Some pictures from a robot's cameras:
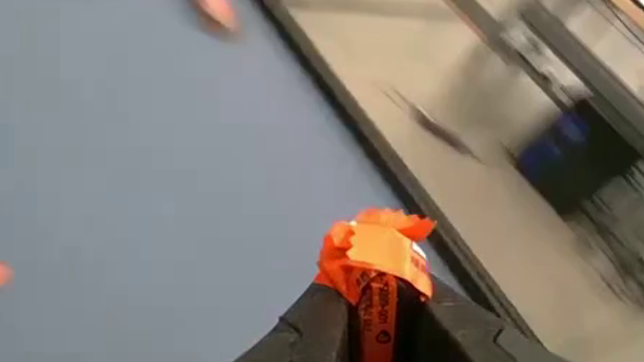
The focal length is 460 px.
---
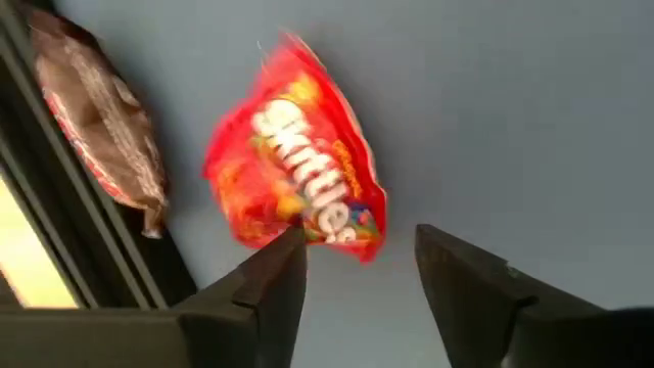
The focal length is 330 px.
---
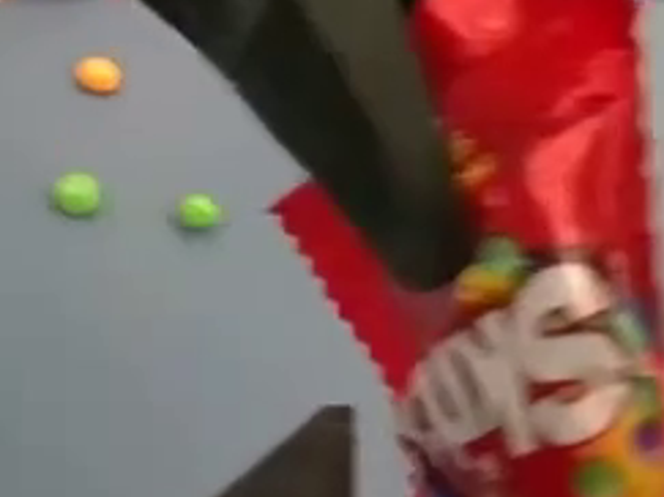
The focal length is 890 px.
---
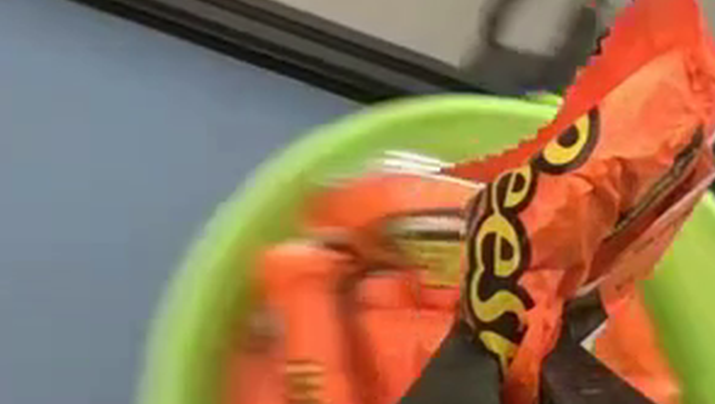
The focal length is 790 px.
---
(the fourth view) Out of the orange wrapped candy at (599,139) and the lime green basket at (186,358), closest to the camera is the orange wrapped candy.
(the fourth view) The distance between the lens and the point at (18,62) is 31.6 cm.
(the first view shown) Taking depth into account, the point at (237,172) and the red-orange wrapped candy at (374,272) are 33.5 cm apart.
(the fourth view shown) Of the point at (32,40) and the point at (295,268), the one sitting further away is the point at (32,40).
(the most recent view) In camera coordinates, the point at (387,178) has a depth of 17.6 cm.
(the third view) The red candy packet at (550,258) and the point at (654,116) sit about 38.7 cm from each other.
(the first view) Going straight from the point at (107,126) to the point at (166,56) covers 11.5 cm.
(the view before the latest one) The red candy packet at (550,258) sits 7.8 cm from the camera.
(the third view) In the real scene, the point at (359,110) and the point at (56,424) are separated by 16.4 cm, point to point.
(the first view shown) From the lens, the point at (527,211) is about 218.3 cm away.
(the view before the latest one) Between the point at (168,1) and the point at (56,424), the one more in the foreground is the point at (168,1).
